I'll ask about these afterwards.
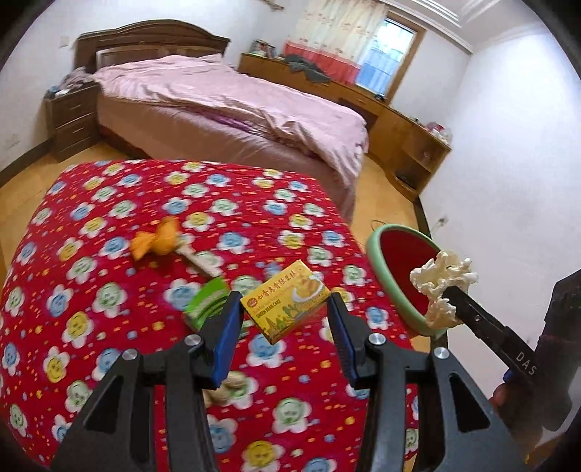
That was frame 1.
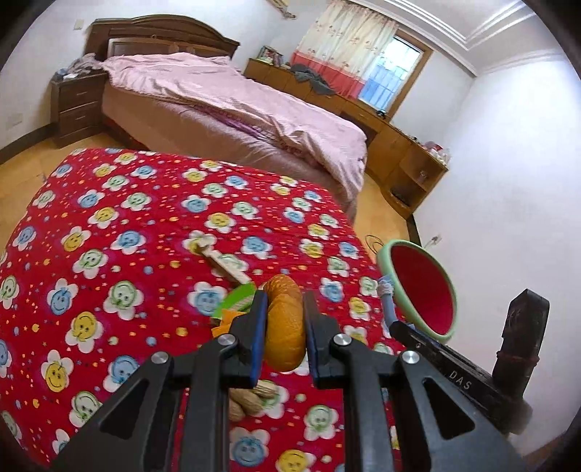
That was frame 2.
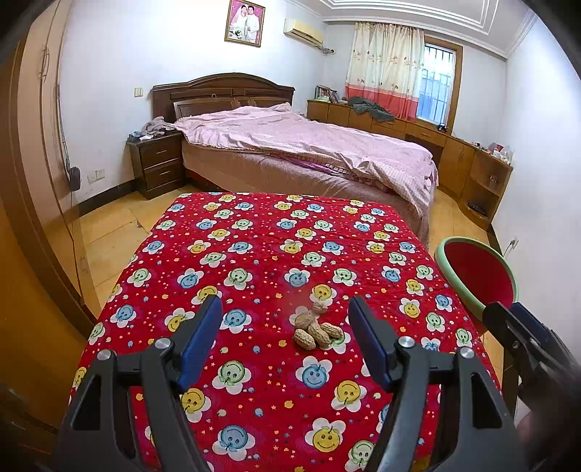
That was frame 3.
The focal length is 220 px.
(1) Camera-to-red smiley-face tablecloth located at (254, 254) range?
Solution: 36.0 centimetres
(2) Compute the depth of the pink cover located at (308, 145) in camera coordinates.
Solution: 116.5 centimetres
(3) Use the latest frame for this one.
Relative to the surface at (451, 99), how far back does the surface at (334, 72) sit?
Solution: 89.4 centimetres
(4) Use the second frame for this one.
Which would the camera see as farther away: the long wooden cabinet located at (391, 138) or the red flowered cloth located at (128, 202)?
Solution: the long wooden cabinet
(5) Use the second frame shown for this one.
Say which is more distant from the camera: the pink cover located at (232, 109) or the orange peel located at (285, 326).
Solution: the pink cover
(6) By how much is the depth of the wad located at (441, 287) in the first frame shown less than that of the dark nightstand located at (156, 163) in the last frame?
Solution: 139.1 centimetres
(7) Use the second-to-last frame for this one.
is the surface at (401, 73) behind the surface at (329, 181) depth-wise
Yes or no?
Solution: yes
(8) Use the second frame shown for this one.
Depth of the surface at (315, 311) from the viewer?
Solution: 9.9 centimetres
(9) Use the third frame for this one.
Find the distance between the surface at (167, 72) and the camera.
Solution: 142.1 centimetres
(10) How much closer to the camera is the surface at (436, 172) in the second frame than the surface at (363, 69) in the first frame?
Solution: 51.7 centimetres
